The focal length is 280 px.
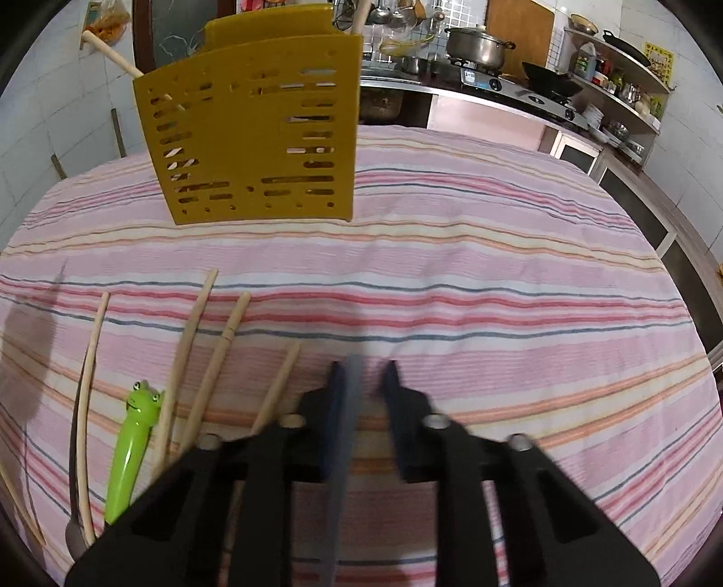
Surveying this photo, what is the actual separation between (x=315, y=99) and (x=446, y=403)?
0.176 m

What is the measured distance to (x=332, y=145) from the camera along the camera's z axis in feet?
0.507

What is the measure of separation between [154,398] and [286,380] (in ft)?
0.221

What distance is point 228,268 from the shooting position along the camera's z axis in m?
0.158

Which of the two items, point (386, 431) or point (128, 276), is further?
point (128, 276)

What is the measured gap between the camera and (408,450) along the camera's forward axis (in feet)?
0.235

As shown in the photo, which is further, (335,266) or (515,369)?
(335,266)

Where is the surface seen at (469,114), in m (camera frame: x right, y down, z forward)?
(0.387, -0.661, 0.796)

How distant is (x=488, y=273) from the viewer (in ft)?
0.546

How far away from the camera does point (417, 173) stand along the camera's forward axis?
0.239 m

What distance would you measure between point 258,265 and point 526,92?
3.955 ft

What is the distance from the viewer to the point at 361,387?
12.1 centimetres

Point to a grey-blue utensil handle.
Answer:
(348, 407)

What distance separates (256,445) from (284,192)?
6.49 inches

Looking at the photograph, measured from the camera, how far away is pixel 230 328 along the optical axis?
131 mm

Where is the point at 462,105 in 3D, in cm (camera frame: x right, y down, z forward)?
(35.0, -67.4, 76.7)

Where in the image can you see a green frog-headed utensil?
(133, 438)

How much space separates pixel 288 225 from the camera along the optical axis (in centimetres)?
18.7

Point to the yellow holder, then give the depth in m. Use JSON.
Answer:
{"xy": [258, 131], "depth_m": 0.142}

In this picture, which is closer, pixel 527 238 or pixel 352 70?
pixel 352 70
